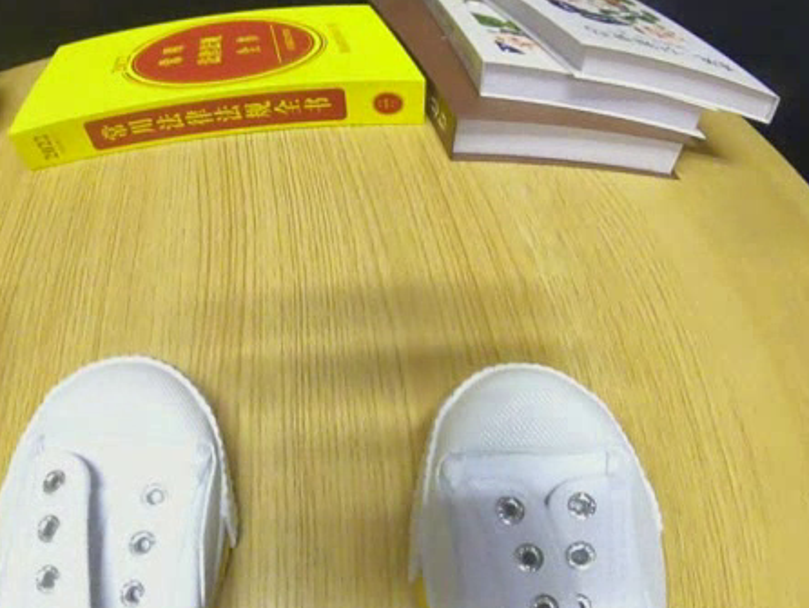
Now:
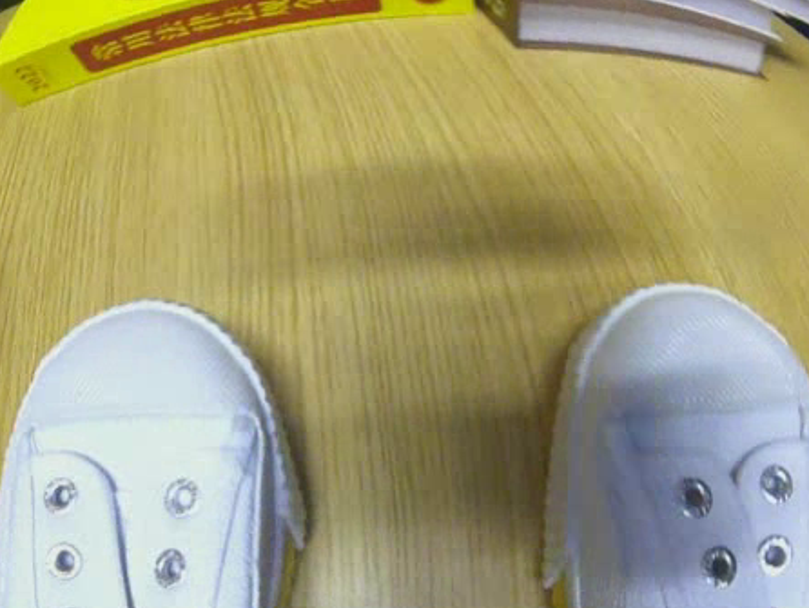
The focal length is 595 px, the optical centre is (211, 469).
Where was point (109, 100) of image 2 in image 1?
[110, 177]
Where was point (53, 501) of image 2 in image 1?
[49, 486]
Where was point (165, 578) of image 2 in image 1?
[137, 550]
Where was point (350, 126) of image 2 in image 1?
[302, 226]
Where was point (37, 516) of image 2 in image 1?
[35, 497]
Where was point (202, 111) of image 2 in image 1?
[185, 200]
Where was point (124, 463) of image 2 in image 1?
[109, 464]
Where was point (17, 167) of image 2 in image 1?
[24, 227]
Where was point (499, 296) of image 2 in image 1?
[395, 369]
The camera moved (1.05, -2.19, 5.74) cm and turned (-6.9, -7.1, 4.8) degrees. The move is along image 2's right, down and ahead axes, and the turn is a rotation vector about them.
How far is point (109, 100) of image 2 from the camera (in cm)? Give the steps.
Match in image 1: (110, 177)
Lens distortion: too large to triangulate
Depth ≈ 25.7 cm
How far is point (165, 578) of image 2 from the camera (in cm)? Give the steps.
Match in image 1: (137, 550)
Lens distortion: too large to triangulate
Depth ≈ 13.6 cm
